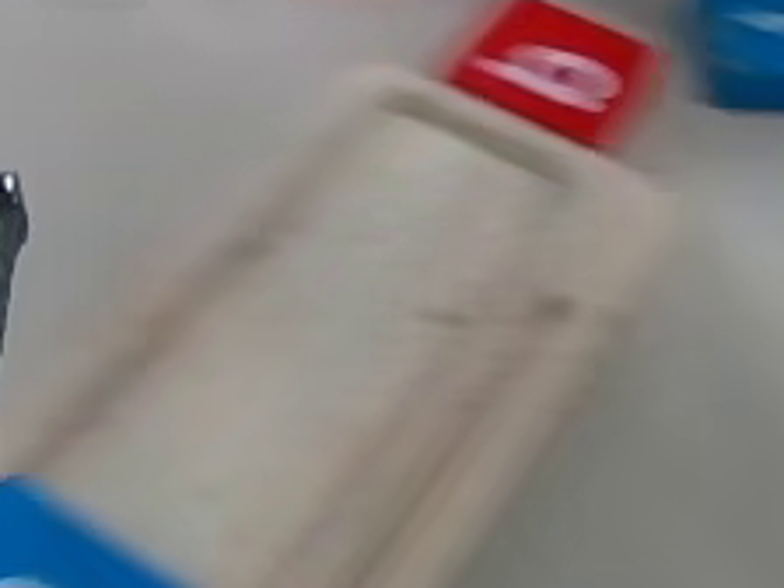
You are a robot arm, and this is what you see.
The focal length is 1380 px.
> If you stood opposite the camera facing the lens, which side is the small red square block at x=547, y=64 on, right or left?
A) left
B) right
A
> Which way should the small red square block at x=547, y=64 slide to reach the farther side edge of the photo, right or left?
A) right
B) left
B
